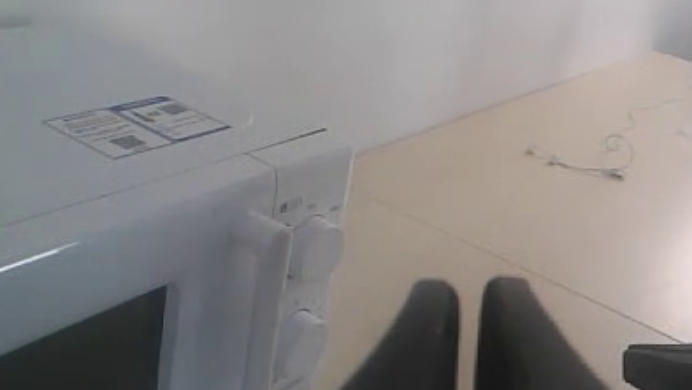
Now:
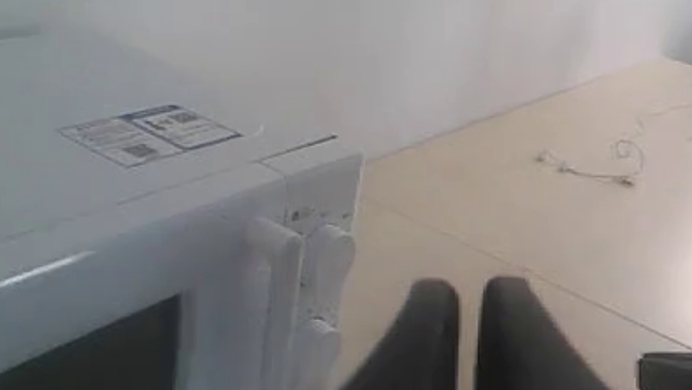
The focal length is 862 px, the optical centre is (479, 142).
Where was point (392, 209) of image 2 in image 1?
[382, 202]
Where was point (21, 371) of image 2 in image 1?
[7, 362]
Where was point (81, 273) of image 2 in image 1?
[67, 264]
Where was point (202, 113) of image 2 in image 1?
[192, 105]
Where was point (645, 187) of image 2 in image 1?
[634, 180]
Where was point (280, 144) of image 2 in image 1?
[267, 137]
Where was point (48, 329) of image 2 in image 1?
[33, 320]
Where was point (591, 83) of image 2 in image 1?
[582, 77]
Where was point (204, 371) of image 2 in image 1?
[191, 362]
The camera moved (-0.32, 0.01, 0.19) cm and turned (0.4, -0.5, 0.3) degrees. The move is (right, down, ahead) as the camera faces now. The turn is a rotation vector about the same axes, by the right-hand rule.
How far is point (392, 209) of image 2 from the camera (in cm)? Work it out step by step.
Same point in image 1: (382, 202)
Lens distortion: small
With the camera's turn undone = (382, 202) rotated by (-0.4, 0.5, -0.3) degrees = (390, 208)
Shift in x = 390 - 392 = -2 px, too small to triangulate
Depth ~ 108.6 cm
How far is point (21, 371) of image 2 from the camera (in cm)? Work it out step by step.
Same point in image 1: (7, 362)
Lens distortion: small
With the camera's turn undone = (7, 362) rotated by (-0.4, 0.5, -0.3) degrees = (17, 370)
Shift in x = 17 - 21 = -4 px, too small to triangulate
Depth ~ 38.3 cm
